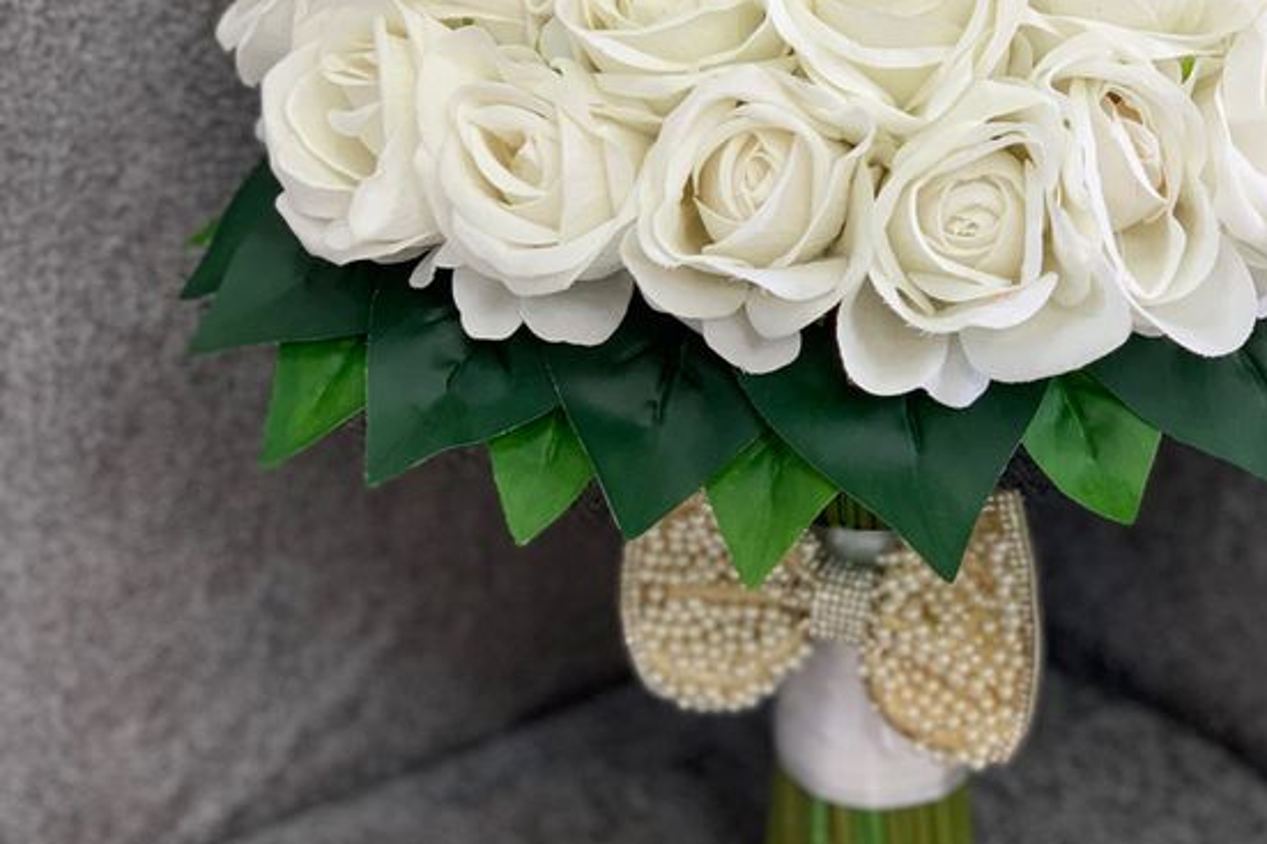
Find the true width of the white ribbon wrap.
4.3 cm
